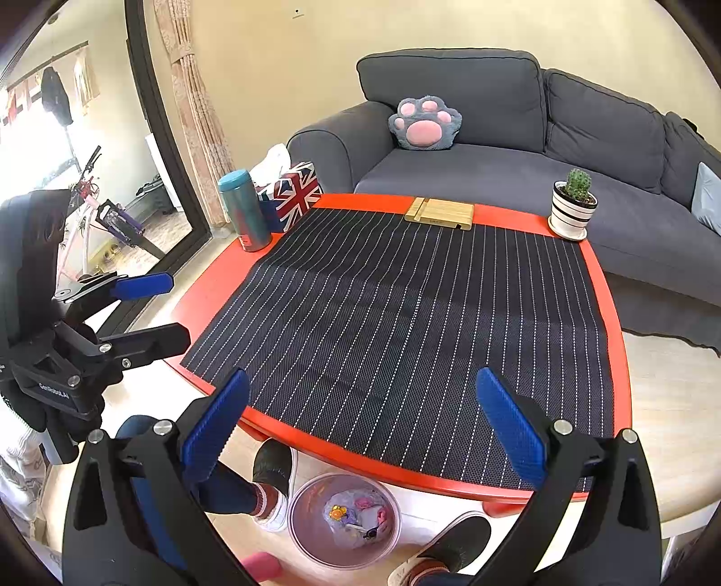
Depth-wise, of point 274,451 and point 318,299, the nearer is point 318,299.
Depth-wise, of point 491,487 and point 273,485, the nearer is point 491,487.
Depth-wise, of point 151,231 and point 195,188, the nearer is point 195,188.
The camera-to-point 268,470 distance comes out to 22.2 in.
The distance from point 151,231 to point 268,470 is 94.9 in.
